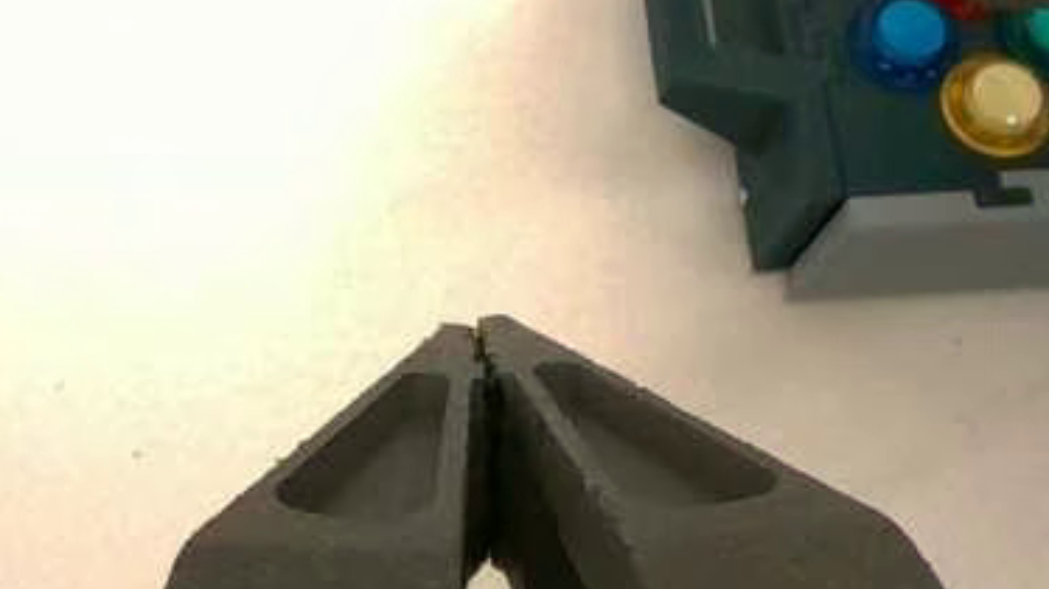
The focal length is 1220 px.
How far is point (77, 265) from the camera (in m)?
0.448
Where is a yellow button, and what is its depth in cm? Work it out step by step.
Location: (991, 96)
Edge pixels: (997, 57), (997, 155)
Apparent span = 155 − 57 = 98 px
True span ≈ 2.9 cm
Depth = focal length × true span ÷ apparent span = 1220 × 2.9 ÷ 98 = 36.1 cm
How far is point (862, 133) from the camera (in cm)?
36.5
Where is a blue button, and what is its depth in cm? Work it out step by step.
Location: (901, 40)
Edge pixels: (857, 17), (947, 62)
Apparent span = √((947 − 857)² + (62 − 17)²) = 101 px
True span ≈ 2.9 cm
Depth = focal length × true span ÷ apparent span = 1220 × 2.9 ÷ 101 = 35.0 cm
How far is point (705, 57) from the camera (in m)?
0.376
